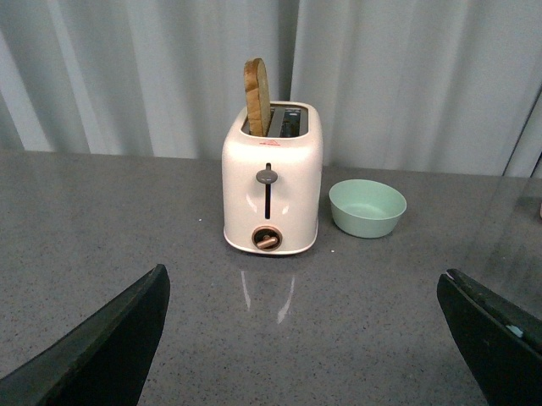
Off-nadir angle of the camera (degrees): 60
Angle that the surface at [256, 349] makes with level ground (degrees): 0
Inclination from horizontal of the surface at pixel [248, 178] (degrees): 89
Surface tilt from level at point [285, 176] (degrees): 83
